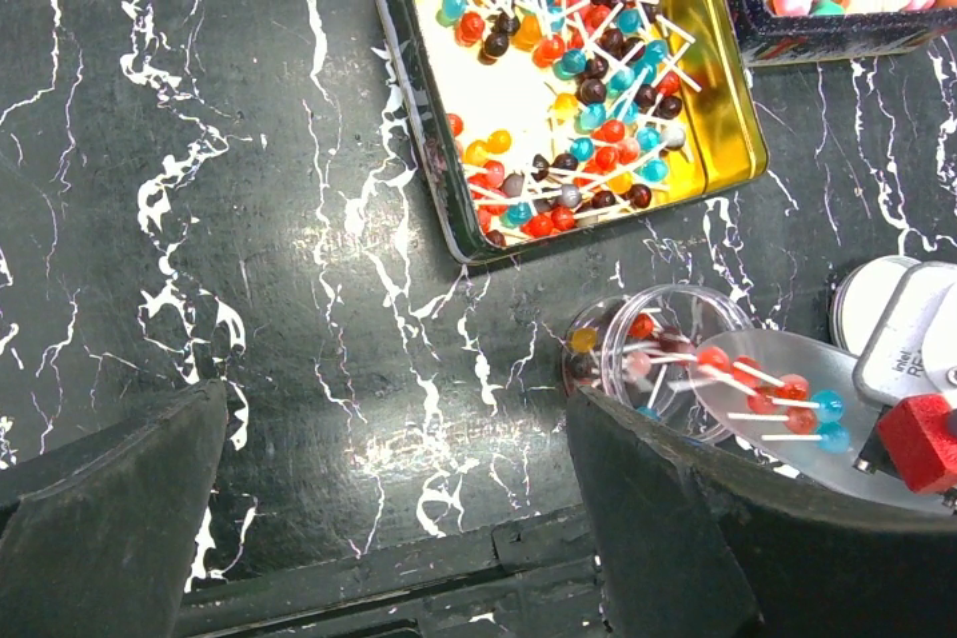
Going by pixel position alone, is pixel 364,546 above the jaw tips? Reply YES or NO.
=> NO
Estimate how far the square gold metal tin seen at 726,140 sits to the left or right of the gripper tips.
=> 19 centimetres right
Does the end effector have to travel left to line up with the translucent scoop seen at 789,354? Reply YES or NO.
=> NO
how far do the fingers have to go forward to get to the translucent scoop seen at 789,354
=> 8 centimetres
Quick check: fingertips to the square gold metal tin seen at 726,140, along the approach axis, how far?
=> 21 centimetres
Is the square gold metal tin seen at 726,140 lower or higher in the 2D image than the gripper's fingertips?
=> higher
